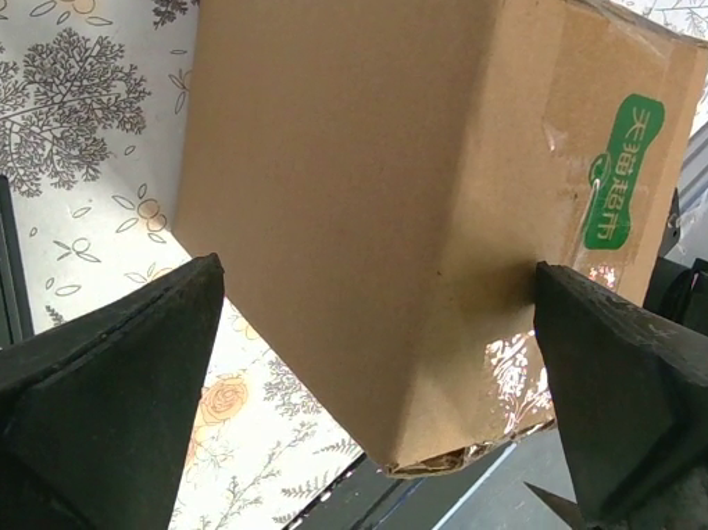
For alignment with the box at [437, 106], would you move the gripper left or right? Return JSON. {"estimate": "right"}
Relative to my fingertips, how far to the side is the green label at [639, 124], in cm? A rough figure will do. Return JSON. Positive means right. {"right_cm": 7}
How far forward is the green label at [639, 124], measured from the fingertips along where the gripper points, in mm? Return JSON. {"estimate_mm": 35}
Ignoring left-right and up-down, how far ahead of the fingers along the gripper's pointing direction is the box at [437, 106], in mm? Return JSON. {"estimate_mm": 15}
